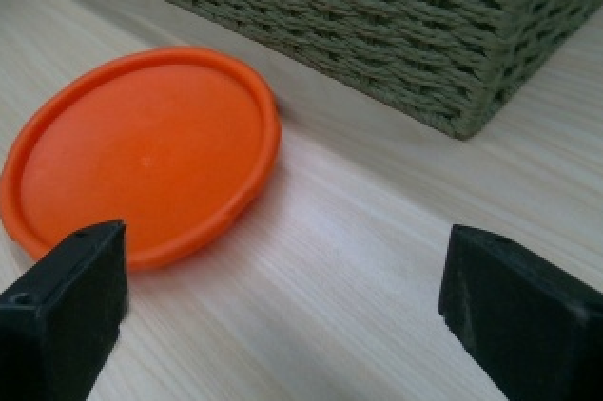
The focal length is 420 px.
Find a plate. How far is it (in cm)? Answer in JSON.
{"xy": [143, 156], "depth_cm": 22.8}
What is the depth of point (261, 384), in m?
0.16
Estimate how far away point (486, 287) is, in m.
0.08
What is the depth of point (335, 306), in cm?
16.9
